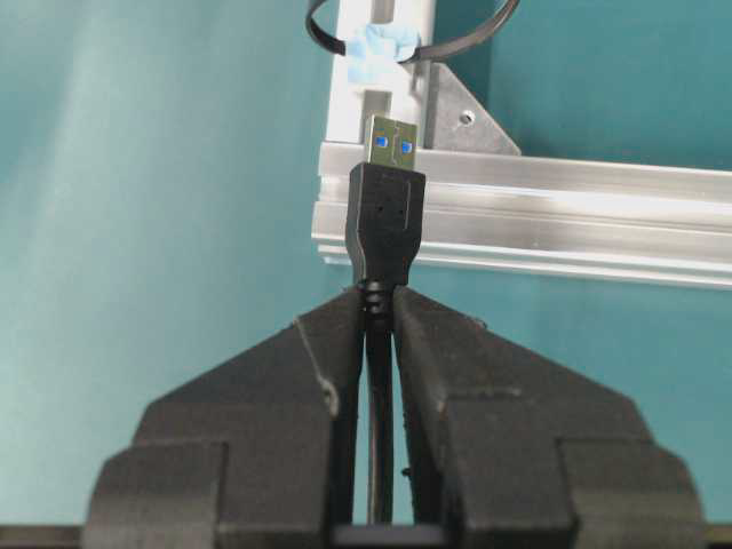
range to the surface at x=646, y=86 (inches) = 10.1
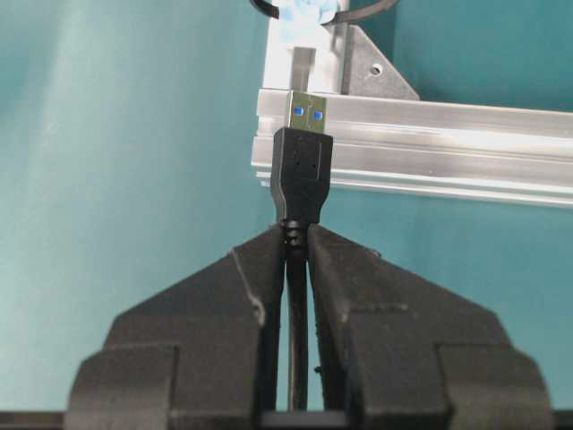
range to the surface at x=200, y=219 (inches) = 9.7
